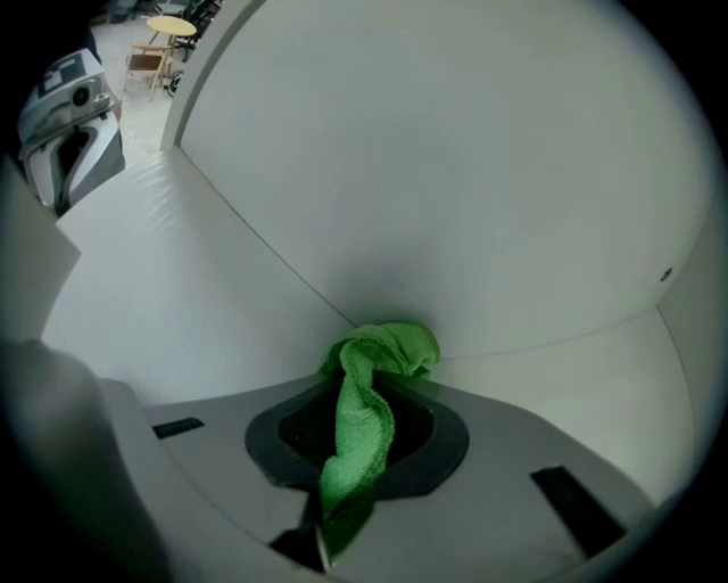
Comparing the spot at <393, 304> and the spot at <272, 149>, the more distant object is the spot at <393, 304>.
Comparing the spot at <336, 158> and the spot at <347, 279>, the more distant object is the spot at <347, 279>.
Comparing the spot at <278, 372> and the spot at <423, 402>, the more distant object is the spot at <278, 372>.
